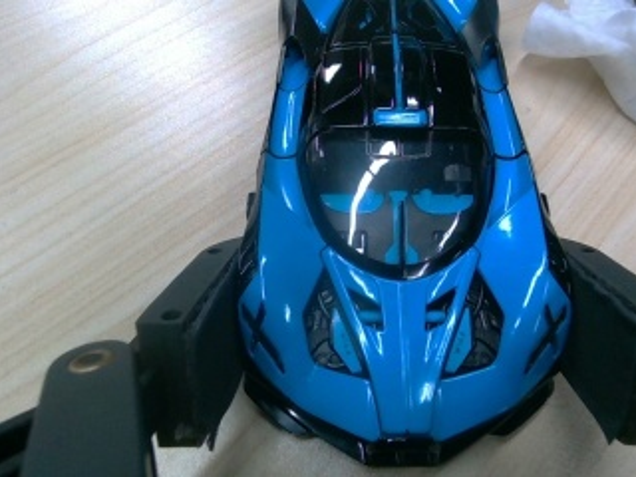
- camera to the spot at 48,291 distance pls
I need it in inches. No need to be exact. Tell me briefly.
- It's 5 inches away.
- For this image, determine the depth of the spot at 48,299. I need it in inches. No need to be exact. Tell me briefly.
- Roughly 4 inches from the viewpoint.
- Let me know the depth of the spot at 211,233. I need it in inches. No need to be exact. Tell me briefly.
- Somewhere near 5 inches.
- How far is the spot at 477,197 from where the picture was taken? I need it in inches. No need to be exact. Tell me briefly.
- Depth: 3 inches.
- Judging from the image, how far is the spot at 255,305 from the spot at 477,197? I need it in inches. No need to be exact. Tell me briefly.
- roughly 2 inches
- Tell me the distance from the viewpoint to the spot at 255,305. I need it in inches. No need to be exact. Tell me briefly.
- 3 inches.
